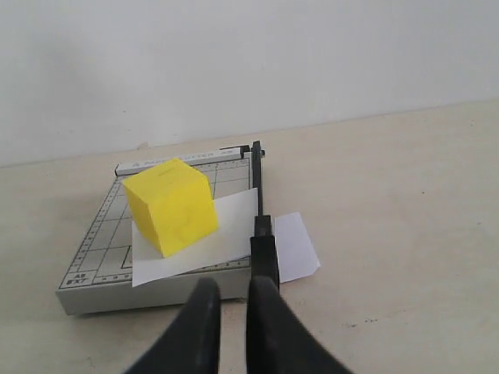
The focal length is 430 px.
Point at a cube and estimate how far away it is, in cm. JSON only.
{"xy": [169, 197], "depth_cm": 37.4}
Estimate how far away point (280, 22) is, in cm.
59.7
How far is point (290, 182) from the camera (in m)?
0.540
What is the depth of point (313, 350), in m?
0.081
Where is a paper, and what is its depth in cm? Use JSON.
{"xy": [226, 245], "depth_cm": 39.4}
